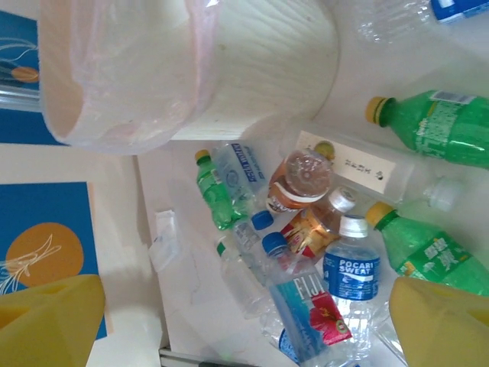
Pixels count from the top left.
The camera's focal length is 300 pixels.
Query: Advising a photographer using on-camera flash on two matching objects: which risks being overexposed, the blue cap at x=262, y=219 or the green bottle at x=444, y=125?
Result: the green bottle
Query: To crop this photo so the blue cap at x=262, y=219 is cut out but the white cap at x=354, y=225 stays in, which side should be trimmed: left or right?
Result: left
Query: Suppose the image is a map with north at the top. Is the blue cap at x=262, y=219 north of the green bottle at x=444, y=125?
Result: no
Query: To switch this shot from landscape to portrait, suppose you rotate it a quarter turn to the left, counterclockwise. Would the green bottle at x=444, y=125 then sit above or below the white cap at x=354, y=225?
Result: above
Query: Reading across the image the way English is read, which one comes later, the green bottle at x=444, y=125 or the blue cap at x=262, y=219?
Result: the green bottle
